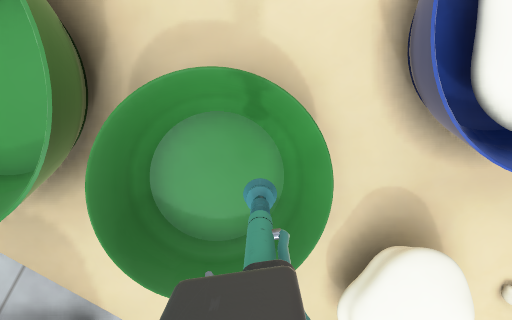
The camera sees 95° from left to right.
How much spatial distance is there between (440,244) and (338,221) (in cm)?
16.4

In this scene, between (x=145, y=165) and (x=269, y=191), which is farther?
(x=145, y=165)

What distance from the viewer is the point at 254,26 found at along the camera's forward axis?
29.9 cm

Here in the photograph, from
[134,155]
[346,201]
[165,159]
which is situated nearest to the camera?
[134,155]

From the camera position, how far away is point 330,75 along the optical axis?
1.020 ft

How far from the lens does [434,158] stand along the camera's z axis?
33.4cm

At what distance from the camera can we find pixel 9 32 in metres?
0.299

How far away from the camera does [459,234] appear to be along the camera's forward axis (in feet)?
1.178

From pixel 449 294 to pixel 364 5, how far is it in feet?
1.216

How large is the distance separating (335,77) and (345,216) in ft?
0.663

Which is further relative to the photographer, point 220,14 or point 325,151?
point 220,14

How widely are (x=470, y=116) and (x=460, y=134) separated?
124 millimetres

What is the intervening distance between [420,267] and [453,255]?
0.142 meters

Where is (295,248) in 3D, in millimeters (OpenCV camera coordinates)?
(49, 109, 289)

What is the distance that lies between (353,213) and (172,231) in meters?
0.263

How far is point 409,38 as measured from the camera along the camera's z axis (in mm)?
297

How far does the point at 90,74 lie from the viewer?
1.035ft

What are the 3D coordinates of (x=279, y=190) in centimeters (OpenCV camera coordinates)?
(3.4, 4.4, 33.6)

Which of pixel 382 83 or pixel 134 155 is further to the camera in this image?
pixel 382 83

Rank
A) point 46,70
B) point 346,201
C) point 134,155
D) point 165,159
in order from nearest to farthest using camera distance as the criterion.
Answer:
point 46,70, point 134,155, point 165,159, point 346,201

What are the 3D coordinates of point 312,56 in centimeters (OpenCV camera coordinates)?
(7.4, -13.5, 30.6)

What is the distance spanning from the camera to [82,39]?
306 mm

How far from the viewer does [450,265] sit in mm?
288
